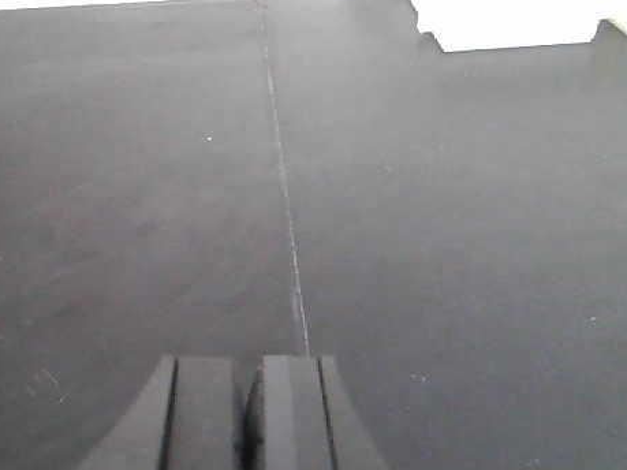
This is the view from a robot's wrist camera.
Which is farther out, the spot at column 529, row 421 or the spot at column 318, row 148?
spot at column 318, row 148
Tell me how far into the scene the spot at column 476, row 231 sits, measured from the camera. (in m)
0.392
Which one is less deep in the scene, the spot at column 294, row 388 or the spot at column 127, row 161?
spot at column 294, row 388
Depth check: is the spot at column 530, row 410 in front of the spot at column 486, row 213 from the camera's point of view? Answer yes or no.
Yes
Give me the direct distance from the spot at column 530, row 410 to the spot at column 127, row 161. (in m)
0.306
